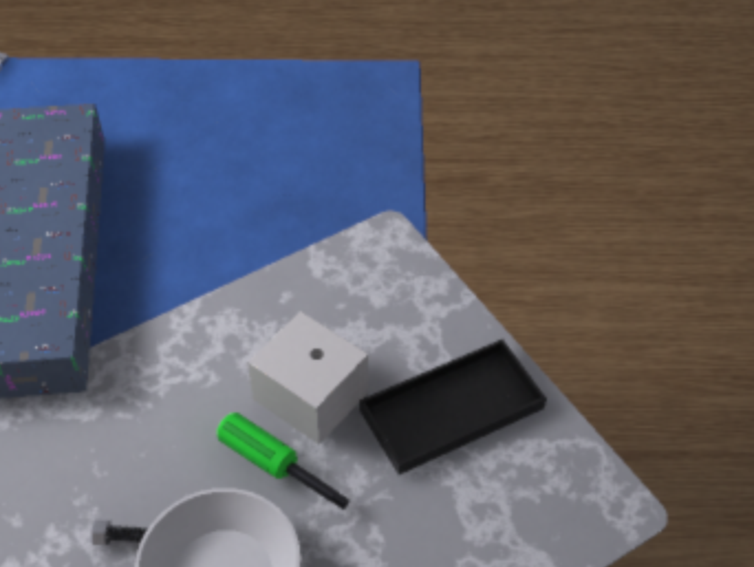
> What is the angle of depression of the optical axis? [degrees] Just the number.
50
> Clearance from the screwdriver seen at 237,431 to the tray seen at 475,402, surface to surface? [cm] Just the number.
4.1
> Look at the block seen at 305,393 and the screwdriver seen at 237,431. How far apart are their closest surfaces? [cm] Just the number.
1.9
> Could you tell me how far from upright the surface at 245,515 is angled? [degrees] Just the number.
37
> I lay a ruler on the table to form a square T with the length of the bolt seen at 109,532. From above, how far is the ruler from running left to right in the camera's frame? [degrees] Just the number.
87
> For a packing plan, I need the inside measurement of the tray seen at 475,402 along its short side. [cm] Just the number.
5.4
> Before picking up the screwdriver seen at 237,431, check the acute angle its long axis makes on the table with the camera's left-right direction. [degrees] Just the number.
36
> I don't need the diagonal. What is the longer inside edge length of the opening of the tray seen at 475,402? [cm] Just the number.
11.2
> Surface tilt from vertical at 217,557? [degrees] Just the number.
90
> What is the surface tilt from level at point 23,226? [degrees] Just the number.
0
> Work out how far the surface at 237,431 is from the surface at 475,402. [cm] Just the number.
16.9
